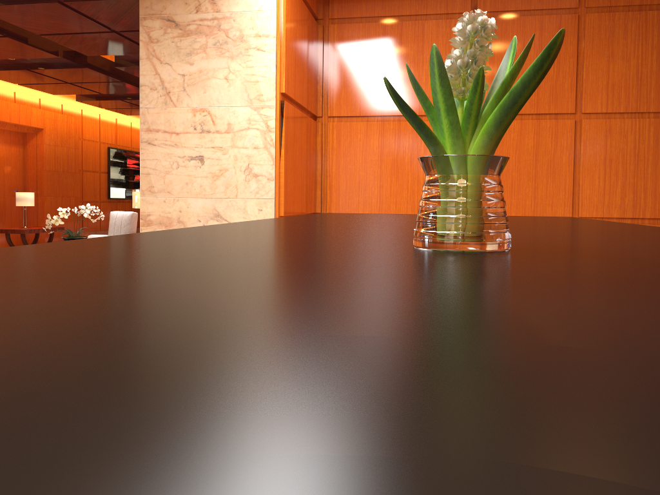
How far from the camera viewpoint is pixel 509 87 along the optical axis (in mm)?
602

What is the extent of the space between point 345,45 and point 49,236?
9816 millimetres

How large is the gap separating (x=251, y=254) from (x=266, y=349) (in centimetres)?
34

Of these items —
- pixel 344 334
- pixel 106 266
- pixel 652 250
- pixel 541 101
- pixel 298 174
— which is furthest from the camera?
pixel 541 101

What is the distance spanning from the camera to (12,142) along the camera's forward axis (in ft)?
41.9

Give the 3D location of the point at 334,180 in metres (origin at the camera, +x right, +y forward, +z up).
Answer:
(0.03, 4.75, 0.37)

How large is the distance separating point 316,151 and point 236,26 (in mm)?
1333

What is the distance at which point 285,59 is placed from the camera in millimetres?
3692

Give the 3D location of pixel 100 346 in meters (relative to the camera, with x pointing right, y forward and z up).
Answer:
(-0.08, 0.20, -0.04)

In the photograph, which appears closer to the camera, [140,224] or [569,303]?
[569,303]

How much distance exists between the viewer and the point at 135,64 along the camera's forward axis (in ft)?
29.9

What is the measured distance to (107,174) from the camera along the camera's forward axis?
625 inches

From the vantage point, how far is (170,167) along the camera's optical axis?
3.81 m

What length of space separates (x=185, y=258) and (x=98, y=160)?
1623 centimetres

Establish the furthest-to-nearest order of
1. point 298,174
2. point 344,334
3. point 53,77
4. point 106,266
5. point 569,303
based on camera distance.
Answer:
1. point 53,77
2. point 298,174
3. point 106,266
4. point 569,303
5. point 344,334

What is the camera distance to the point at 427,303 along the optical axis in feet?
0.95

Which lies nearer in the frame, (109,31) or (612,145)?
(612,145)

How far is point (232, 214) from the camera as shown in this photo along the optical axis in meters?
3.74

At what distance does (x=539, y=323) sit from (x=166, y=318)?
0.53ft

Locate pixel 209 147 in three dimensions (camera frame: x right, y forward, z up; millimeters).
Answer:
(-790, 3752, 504)

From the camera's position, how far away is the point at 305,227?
108 cm

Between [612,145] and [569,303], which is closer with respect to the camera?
[569,303]

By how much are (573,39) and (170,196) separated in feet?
10.6
